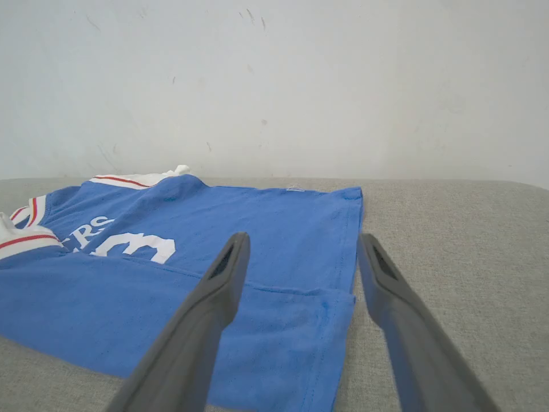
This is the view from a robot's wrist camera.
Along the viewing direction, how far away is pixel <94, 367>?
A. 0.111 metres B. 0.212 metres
B.
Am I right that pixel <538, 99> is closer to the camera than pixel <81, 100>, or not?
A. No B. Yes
B.
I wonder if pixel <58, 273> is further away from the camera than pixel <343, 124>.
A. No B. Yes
A.
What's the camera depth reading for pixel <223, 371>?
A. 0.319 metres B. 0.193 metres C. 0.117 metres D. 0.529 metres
B.
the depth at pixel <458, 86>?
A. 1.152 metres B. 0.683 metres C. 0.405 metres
C.
